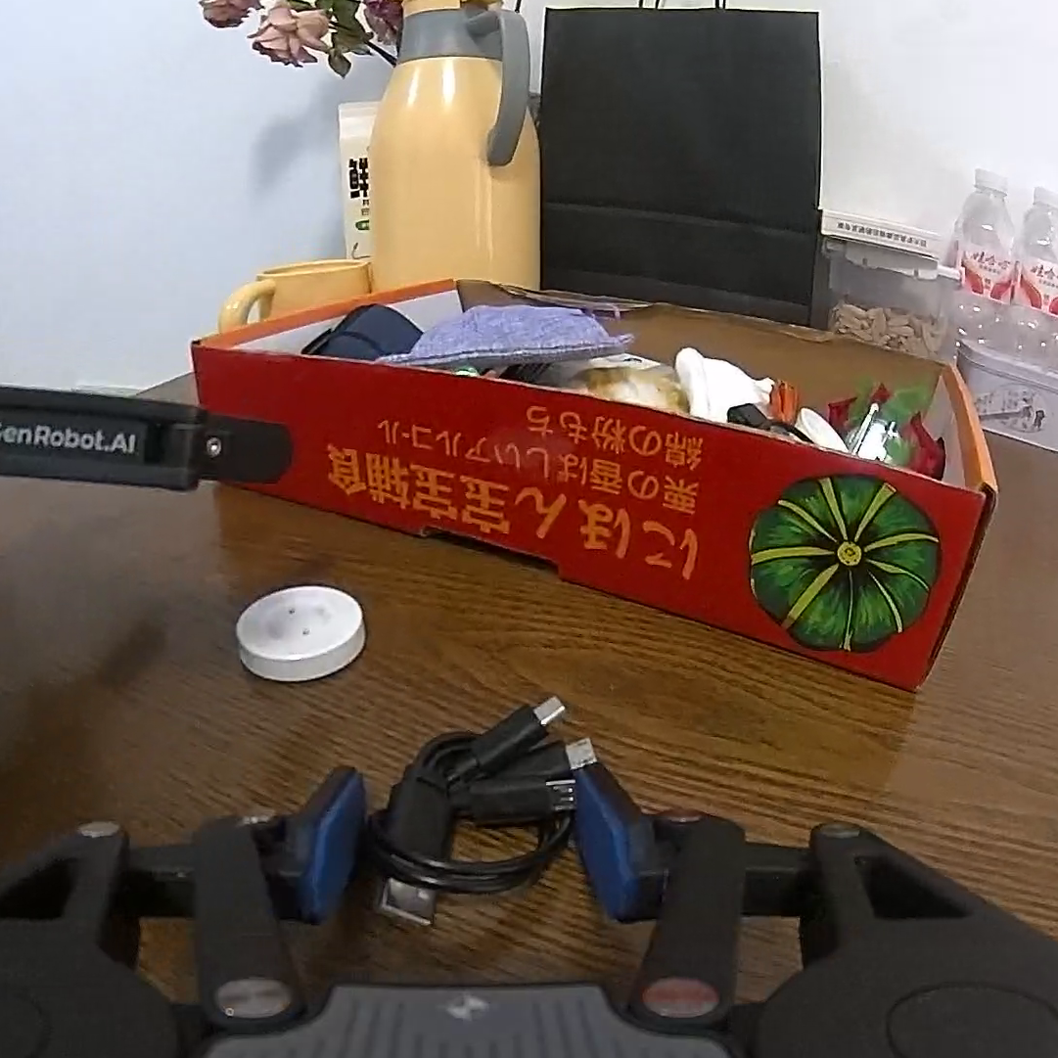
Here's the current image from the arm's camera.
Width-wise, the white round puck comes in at 0.04 meters.
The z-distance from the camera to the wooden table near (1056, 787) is 0.16 meters.
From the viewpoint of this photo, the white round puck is 0.22 meters away.
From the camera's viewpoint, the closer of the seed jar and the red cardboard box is the red cardboard box.
